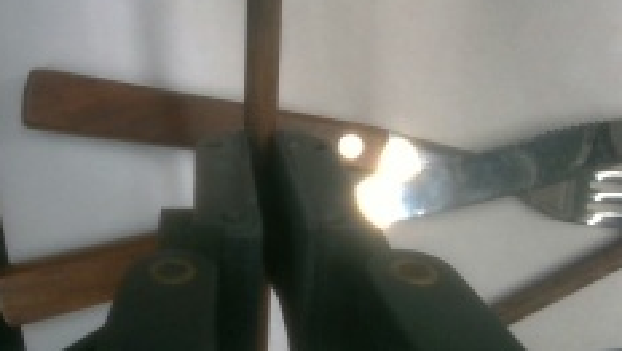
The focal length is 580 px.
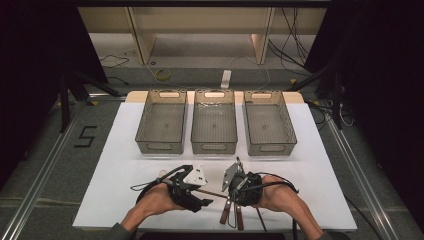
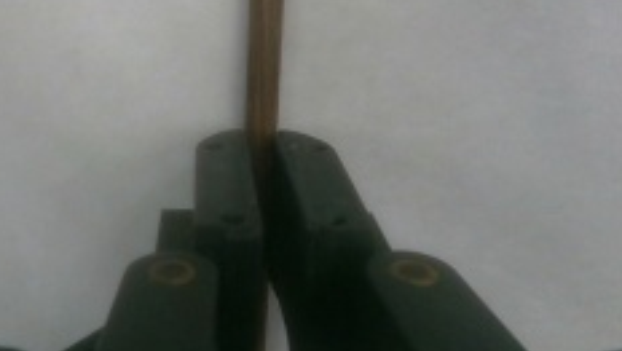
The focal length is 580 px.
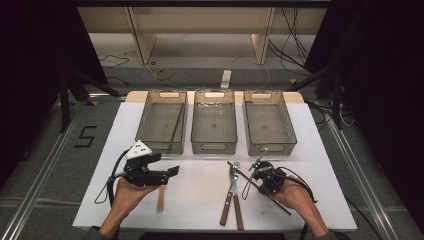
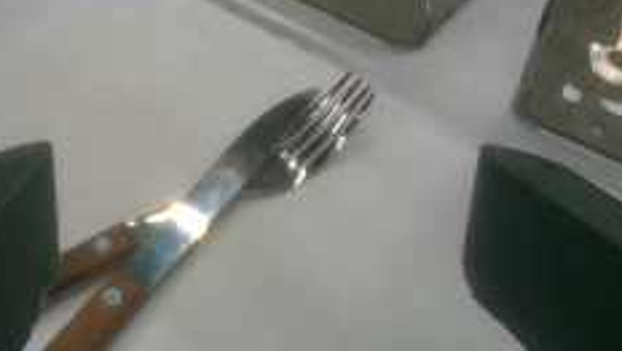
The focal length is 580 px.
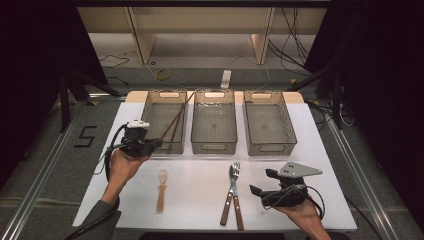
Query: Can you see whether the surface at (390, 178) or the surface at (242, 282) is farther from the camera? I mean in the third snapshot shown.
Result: the surface at (390, 178)
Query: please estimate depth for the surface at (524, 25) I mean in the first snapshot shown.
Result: 18.3 centimeters
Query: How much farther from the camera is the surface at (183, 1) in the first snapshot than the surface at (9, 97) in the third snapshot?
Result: 6.0 centimeters
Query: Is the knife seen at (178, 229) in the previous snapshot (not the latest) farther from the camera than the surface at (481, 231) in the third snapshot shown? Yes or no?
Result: yes
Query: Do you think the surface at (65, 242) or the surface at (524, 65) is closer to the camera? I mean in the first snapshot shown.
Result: the surface at (65, 242)
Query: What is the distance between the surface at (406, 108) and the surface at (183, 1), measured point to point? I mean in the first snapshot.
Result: 7.1 centimeters
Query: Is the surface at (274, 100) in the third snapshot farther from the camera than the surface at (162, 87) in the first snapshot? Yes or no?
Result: no
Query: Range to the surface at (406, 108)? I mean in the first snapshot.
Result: 17.6 centimeters
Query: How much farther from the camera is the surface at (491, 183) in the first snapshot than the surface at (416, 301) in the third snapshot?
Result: 11.3 centimeters
